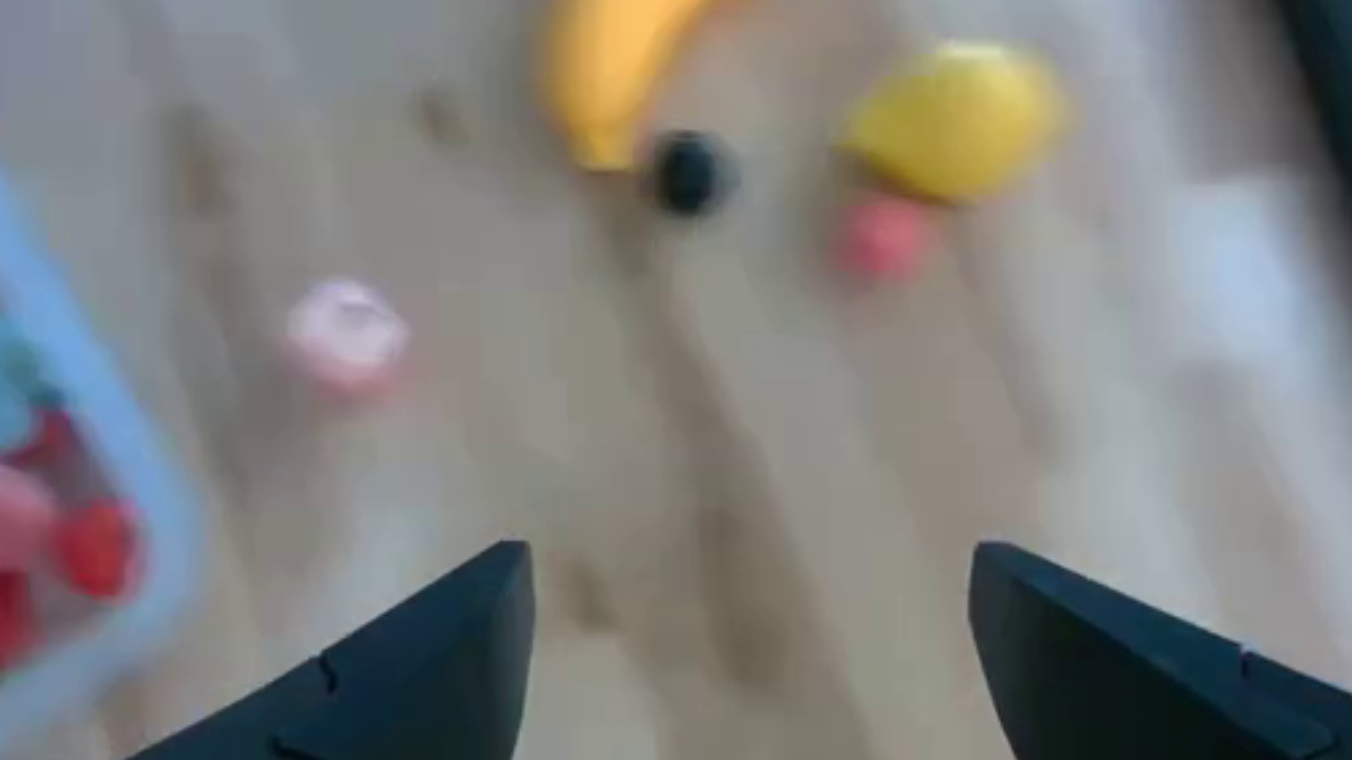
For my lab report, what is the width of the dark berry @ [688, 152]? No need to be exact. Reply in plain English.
My estimate is 2 cm.
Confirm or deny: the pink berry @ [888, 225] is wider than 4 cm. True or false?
False
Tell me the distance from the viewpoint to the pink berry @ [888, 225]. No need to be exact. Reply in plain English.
The depth is 25 cm.
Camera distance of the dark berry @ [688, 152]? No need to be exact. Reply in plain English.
Approximately 24 cm.
